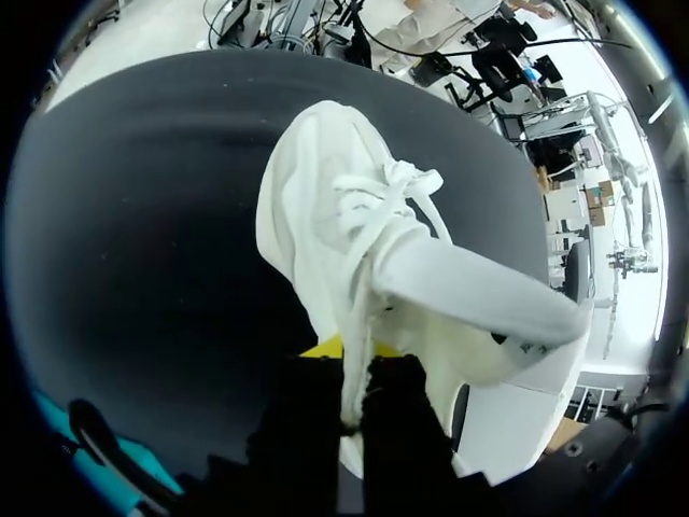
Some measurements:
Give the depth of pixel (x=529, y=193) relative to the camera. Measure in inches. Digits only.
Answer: 15.2
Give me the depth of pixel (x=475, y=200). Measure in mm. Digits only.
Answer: 273
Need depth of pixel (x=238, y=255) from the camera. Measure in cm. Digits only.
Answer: 15.1
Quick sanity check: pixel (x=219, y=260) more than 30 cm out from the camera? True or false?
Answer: False
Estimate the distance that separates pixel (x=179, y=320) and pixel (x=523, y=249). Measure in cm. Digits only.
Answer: 50.9
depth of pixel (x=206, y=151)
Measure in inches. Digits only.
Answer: 5.6
